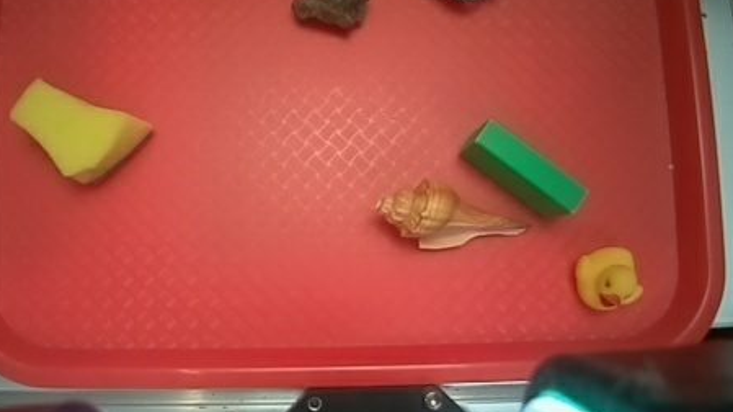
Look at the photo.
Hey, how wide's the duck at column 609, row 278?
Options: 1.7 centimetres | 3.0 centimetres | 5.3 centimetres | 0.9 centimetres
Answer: 3.0 centimetres
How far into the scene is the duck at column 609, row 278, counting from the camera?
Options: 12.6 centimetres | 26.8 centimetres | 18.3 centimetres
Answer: 26.8 centimetres
